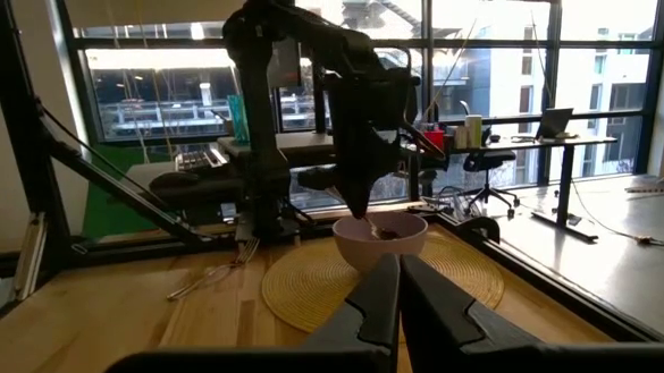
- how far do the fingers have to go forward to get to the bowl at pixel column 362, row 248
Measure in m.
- 0.373 metres.
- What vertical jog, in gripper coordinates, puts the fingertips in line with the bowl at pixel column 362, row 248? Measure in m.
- It's 0.186 metres down in the gripper's frame.
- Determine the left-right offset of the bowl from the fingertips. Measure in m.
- Maybe 0.019 metres left.
